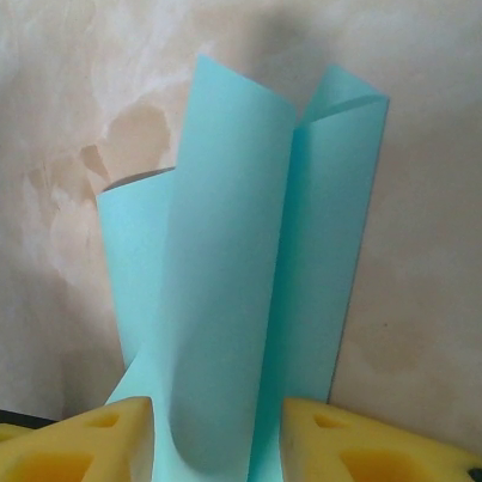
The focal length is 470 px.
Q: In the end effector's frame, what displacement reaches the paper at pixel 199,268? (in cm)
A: Left 0.4 cm, up 2.8 cm, forward 1.1 cm
